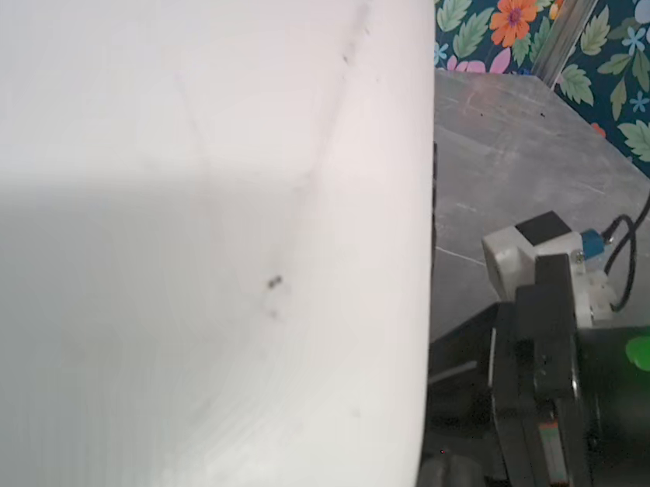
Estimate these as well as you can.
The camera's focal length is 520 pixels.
Quick check: how far is pixel (641, 112) from pixel (71, 150), in millimeters? A rough figure will do. Spell it out.

seven hundred fifty-nine millimetres

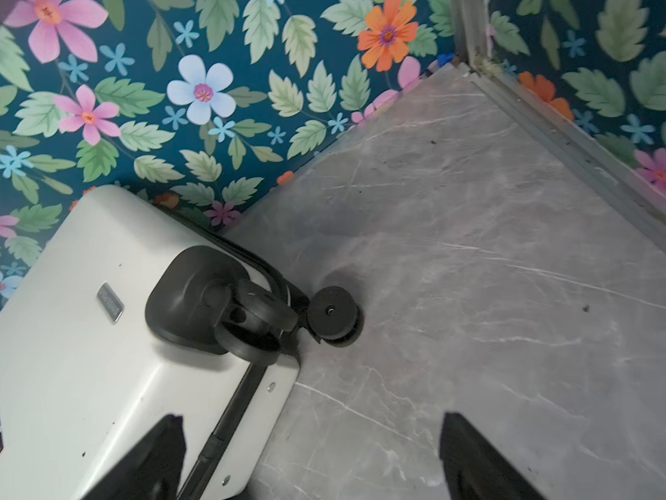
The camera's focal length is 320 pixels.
Quick check: how far is pixel (132, 241) from pixel (416, 321), in millimeters? A rough figure will do. Spell it out.

three hundred six millimetres

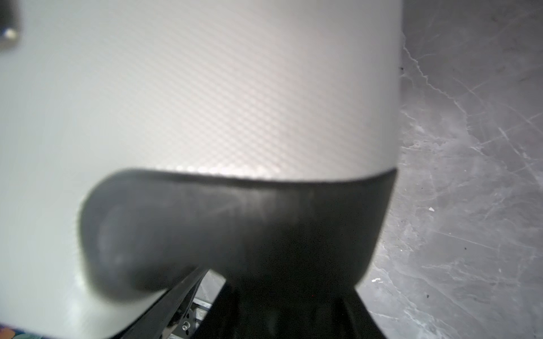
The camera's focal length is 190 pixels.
Quick check: how far is pixel (504, 311) from pixel (397, 157), in millimeters? A rough figure will do. Spell it out.

two hundred twenty-one millimetres

